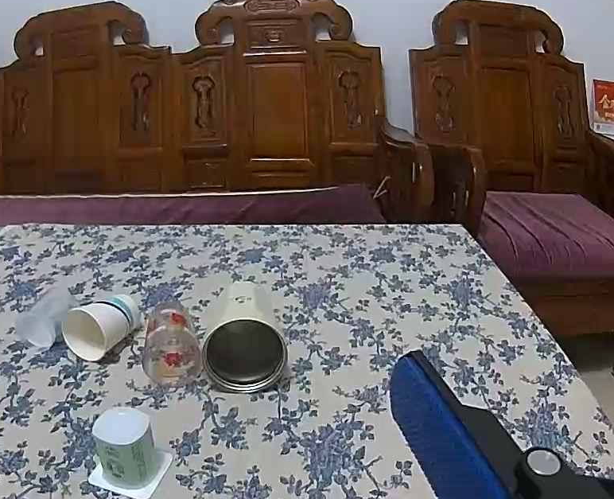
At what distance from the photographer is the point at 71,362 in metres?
0.54

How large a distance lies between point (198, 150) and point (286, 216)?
443 millimetres

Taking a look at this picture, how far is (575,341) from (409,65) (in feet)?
3.54

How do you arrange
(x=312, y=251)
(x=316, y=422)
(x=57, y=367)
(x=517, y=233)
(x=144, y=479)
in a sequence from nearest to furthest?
(x=144, y=479) < (x=316, y=422) < (x=57, y=367) < (x=312, y=251) < (x=517, y=233)

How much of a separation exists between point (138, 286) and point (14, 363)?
0.808 feet

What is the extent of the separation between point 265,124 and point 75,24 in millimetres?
787

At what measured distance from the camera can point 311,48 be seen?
153.7cm

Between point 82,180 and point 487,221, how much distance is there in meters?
1.33

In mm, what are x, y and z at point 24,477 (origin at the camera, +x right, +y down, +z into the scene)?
(-248, 219, 363)

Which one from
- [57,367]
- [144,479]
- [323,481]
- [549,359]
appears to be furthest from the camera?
[549,359]

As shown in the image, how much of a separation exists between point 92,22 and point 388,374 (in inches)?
61.52

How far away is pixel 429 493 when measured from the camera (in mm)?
393

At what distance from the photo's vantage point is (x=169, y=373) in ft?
1.76

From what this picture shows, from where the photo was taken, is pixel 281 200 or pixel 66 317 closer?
pixel 66 317

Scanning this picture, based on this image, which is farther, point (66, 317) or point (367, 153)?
point (367, 153)

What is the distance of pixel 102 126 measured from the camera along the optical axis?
1.56 meters

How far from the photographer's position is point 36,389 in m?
0.48

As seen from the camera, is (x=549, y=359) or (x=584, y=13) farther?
(x=584, y=13)

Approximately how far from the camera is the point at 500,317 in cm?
67.3

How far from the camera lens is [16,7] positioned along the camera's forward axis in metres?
1.46

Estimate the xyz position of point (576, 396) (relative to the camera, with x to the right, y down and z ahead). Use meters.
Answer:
(0.330, 0.173, 0.503)

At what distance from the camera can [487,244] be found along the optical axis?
1131mm

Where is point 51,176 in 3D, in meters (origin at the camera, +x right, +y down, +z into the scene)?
(-0.917, -0.264, 1.585)
